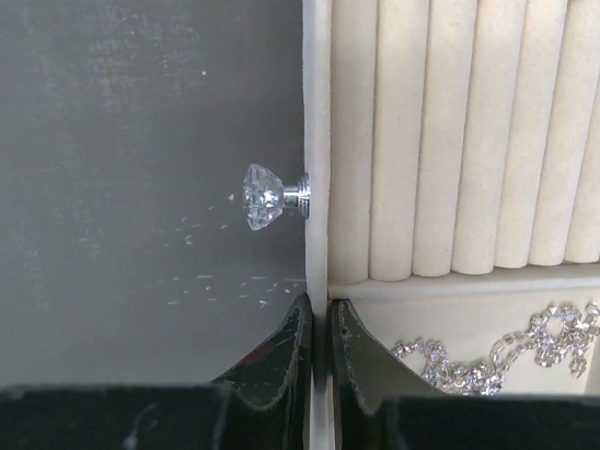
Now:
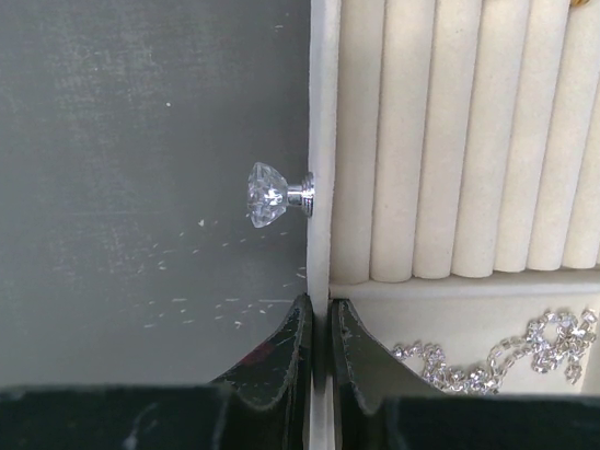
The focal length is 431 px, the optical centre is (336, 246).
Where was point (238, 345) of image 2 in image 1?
[261, 325]
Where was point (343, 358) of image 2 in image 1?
on the gripper
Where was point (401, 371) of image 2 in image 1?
on the gripper
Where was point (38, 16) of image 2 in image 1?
out of view
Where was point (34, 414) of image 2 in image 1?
on the gripper
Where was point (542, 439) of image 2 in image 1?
on the gripper
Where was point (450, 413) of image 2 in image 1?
on the gripper
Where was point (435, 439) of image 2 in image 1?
on the gripper
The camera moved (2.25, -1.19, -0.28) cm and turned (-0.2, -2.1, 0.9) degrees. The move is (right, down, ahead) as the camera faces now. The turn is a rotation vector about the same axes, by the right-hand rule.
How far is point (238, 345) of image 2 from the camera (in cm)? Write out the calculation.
Same point in image 1: (261, 325)
Lens distortion: small
Corrected for the turn = (261, 325) rotated by (0.2, 2.1, -0.9) degrees = (278, 324)
Parallax in x = 278 − 238 = 40 px
Pixels from centre = 278 − 336 = -58 px
Depth = (focal length × move right − pixels from centre × move ahead) / parallax = (431 × 2.25 − (-58) × (-0.28)) / 40 = (969.75 − 16.24) / 40 = 953.51 / 40 = 23.8 cm
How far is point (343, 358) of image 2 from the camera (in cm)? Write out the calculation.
Same point in image 1: it moves with the camera, so can't triangulate
Depth ≈ 9.2 cm
